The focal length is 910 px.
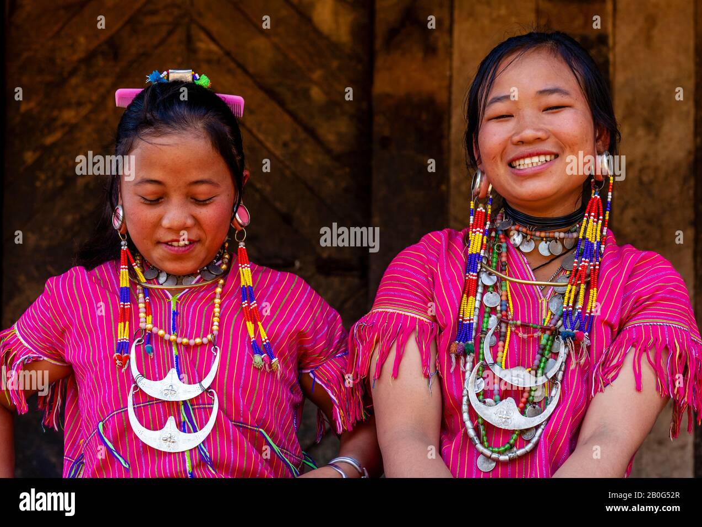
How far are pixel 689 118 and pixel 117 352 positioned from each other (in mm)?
2795

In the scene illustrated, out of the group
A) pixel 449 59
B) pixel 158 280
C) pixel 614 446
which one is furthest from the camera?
pixel 449 59

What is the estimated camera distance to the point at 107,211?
2.76 meters

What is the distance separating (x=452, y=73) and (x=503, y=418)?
83.9 inches

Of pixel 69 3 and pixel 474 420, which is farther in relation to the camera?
pixel 69 3

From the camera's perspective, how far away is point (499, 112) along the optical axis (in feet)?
8.17

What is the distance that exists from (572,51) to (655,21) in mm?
1704

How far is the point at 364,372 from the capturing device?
2.44 meters

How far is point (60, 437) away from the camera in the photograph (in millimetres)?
4150

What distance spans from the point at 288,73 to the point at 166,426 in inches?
86.5

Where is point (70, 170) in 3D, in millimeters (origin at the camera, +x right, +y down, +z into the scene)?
(-1288, -426, 4166)

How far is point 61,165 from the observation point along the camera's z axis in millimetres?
4162

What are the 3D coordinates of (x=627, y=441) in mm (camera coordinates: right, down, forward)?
(670, 431, 2200)

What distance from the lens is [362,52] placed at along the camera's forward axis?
4.18 meters

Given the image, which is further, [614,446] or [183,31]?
[183,31]

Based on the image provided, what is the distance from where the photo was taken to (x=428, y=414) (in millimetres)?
2358

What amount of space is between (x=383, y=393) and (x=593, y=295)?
2.00 ft

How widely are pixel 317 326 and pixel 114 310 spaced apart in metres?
0.57

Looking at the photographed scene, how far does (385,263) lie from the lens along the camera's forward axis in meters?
4.07

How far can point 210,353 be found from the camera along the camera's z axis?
2.47 meters

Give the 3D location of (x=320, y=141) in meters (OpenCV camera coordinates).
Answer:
(-0.14, -0.56, 4.16)

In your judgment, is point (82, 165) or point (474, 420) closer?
point (474, 420)

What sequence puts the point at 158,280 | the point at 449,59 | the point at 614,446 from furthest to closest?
1. the point at 449,59
2. the point at 158,280
3. the point at 614,446
